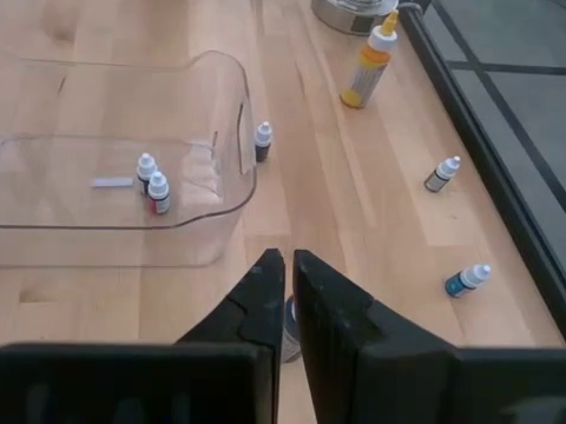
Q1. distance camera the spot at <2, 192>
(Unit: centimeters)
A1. 32.0 centimetres.

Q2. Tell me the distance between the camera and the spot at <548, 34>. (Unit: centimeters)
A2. 274.8 centimetres.

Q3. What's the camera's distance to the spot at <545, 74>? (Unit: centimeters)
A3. 244.0 centimetres.

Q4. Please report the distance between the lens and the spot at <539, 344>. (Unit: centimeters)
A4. 35.5 centimetres.

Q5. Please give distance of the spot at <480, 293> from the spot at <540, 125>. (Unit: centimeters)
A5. 217.0 centimetres.

